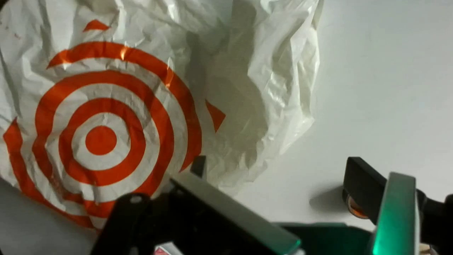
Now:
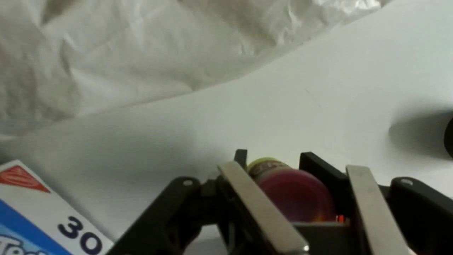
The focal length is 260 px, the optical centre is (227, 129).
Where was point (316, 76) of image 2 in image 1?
[262, 182]
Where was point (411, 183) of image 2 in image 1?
on the gripper
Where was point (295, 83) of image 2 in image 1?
[253, 187]
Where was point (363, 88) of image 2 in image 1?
[287, 181]
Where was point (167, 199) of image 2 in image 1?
on the gripper
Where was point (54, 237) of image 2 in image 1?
out of view
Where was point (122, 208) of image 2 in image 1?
out of view
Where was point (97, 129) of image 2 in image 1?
hidden
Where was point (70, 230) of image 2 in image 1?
out of view
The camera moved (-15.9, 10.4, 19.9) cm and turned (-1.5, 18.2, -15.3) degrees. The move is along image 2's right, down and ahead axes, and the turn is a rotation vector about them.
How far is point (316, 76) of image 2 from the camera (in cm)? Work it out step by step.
Same point in image 1: (262, 182)
Lens distortion: small
Without the rotation = (262, 182) rotated by (1.5, -18.2, 15.3) degrees = (165, 172)
Parallax in x = 165 - 316 = -151 px
Pixels from centre = 165 - 227 = -62 px
Depth = (focal length × move right - pixels from centre × move ahead) / parallax = (260 × (-15.9) - (-62) × 19.9) / (-151) = (-4134 - (-1233.8)) / (-151) = -2900.2 / (-151) = 19.2 cm
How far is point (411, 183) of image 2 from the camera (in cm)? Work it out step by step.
Same point in image 1: it moves with the camera, so can't triangulate
Estimated depth ≈ 10.6 cm
